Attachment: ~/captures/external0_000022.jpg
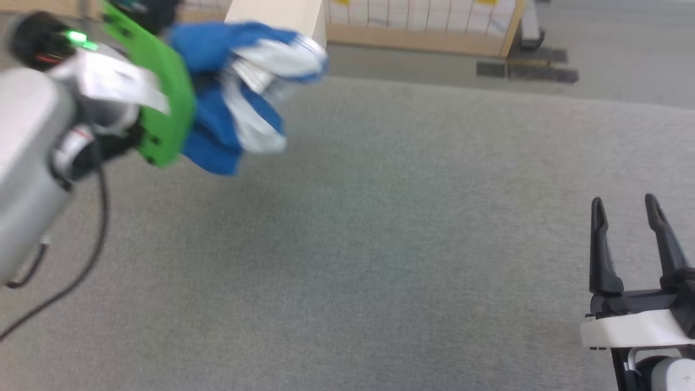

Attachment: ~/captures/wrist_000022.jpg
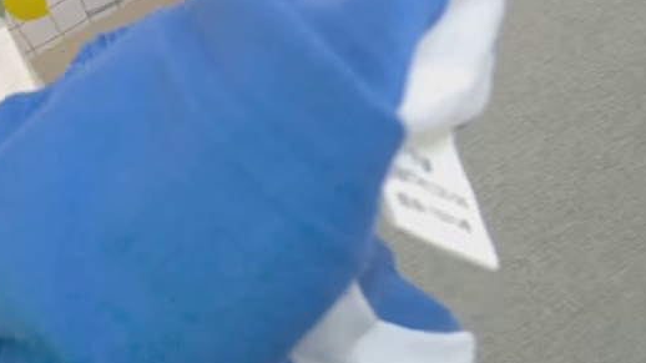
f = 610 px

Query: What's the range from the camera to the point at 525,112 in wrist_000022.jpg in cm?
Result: Approx. 42.0 centimeters.
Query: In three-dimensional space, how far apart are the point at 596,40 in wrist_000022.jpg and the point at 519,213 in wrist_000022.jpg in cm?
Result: Approx. 13.7 centimeters.
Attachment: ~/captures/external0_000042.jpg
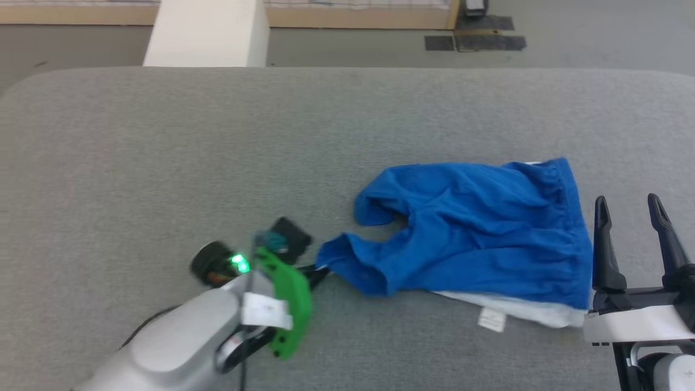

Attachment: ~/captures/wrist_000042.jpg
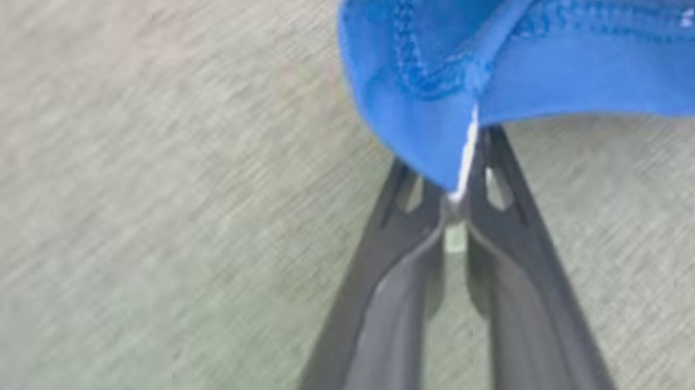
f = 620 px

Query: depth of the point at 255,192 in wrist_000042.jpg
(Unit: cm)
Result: Approx. 12.6 centimeters.
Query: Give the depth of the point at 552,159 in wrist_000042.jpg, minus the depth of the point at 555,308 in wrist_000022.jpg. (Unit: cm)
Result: -23.0 centimeters.
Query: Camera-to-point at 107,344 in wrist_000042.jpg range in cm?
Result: Approx. 12.4 centimeters.
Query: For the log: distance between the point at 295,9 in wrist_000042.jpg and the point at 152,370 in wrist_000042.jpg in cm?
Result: Approx. 7.6 centimeters.
